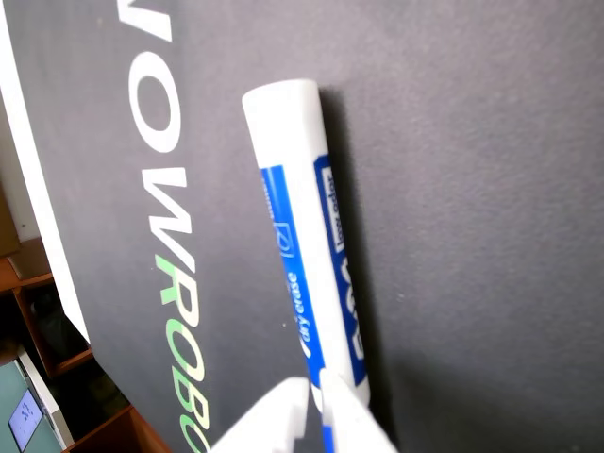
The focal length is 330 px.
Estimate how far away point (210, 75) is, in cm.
10.8
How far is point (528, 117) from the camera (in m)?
0.059
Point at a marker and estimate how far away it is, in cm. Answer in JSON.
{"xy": [284, 115], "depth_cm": 7.6}
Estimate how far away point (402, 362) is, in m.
0.093
